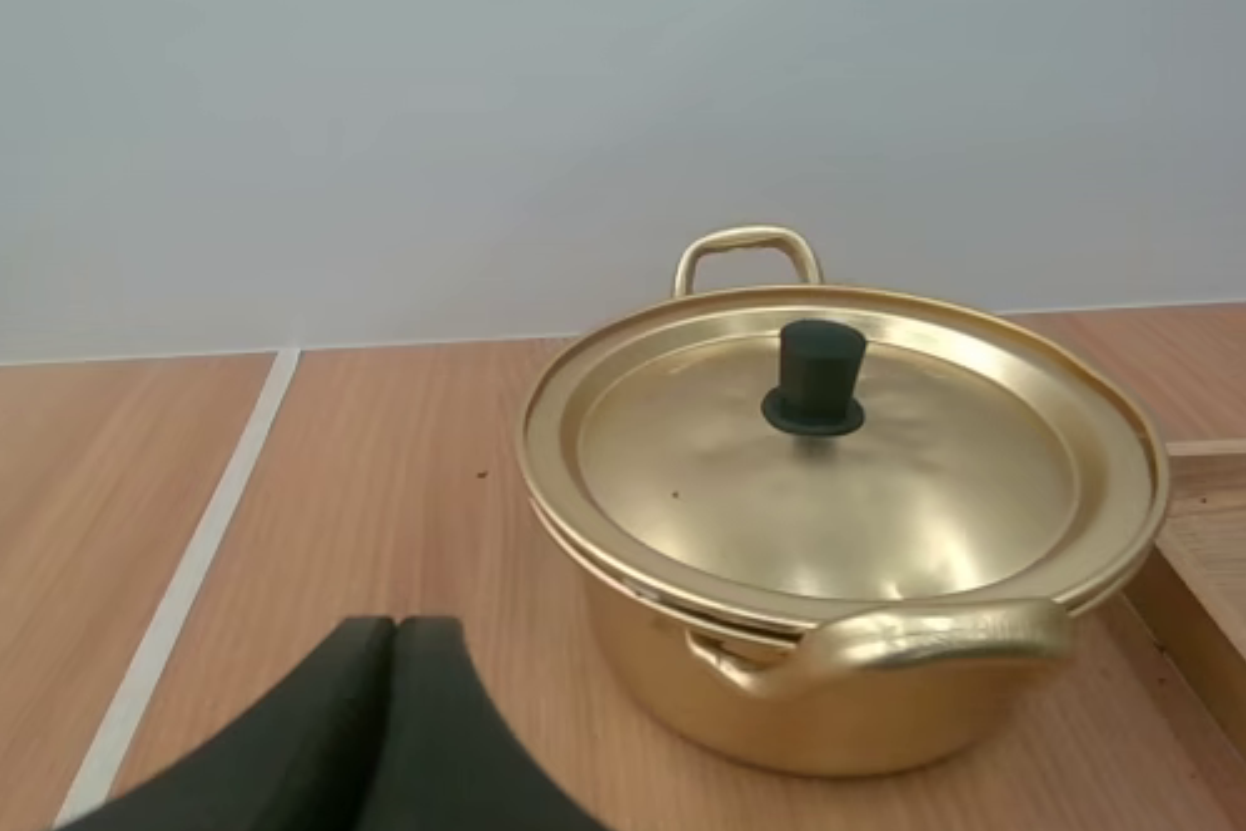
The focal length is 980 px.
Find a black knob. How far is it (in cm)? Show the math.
Location: (814, 374)
Endpoints: (810, 434), (818, 319)
Size in pixels = √((818 - 810)² + (434 - 319)²) = 115 px
Real size ≈ 3.1 cm
Depth = focal length · real size / size in pixels = 980 · 3.1 / 115 = 26.4 cm
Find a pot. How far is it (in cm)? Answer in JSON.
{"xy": [841, 667], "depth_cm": 18.3}
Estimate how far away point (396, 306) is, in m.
0.488
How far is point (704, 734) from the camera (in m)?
0.259
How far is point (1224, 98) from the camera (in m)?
0.413
